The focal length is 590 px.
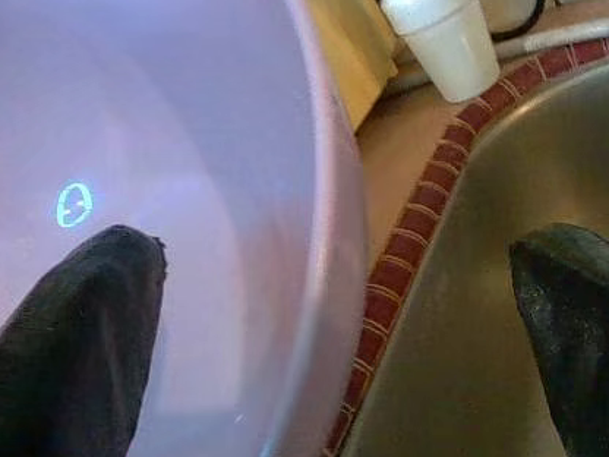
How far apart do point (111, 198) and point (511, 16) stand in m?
0.33

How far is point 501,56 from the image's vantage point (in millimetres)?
362

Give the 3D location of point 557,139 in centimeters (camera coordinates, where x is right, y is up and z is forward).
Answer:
(14.4, 5.1, 33.6)

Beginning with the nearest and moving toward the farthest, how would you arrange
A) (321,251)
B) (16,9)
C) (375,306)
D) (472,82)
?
(321,251), (16,9), (375,306), (472,82)

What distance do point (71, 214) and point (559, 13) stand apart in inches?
13.42

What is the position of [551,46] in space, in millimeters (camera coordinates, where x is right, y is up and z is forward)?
(145, 107, 344)

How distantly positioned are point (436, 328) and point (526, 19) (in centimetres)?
22.7

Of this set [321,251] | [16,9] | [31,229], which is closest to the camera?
[321,251]

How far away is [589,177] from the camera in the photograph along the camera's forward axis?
0.34 meters

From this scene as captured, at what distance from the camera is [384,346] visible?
249 millimetres

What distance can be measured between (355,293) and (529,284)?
29 mm

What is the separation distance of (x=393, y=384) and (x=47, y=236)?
0.490 feet

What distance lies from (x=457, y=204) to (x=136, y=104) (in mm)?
203

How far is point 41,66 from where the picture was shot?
152mm

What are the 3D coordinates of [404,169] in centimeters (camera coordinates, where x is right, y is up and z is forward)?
(5.7, 3.4, 33.9)

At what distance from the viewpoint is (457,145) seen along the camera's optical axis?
0.33m

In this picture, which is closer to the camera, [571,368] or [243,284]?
[571,368]

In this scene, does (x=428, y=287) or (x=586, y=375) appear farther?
(x=428, y=287)

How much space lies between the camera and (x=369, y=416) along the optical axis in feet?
0.76

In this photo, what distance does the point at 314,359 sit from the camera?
0.246 ft

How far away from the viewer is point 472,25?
334mm

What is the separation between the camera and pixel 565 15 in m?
0.37

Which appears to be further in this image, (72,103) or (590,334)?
(72,103)
